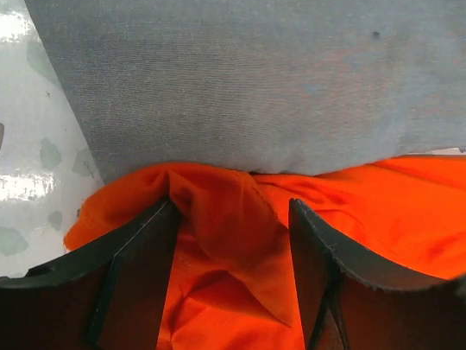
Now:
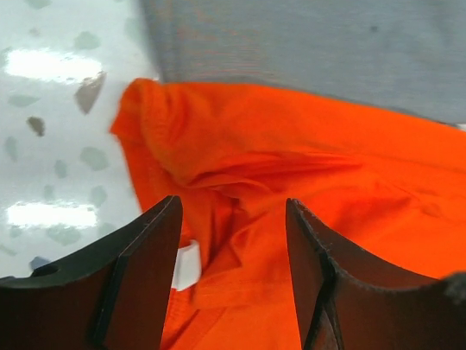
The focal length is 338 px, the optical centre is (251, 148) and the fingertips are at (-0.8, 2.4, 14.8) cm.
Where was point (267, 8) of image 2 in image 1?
[232, 18]
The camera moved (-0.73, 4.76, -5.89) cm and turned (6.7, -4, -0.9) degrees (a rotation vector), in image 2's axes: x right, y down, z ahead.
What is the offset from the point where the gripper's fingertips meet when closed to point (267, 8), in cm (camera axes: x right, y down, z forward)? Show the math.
Match in image 1: (232, 18)
Lens distortion: small
Without the rotation = (232, 18) rotated by (-6.7, 4, 0.9) degrees = (258, 62)
Disparity in y = 62 - 8 = 54 px
Pixels from centre = 62 - 148 = -86 px
Depth = (focal length * move down - pixels from centre * move ahead) / disparity = (338 * 4.76 - (-86) * (-5.89)) / 54 = (1608.88 - 506.54) / 54 = 1102.34 / 54 = 20.4 cm
Right of the camera = (x - centre x) * depth / focal length = (267 - 251) * 20.4 / 338 = 1.0 cm
Down from the camera = (y - centre y) * depth / focal length = (8 - 148) * 20.4 / 338 = -8.4 cm
From the fingertips = (right, down, depth) - fingertips = (1.0, -8.4, 20.4) - (-0.8, 2.4, 14.8) = (1.8, -10.8, 5.6) cm
Is that point where the fingertips would close? no
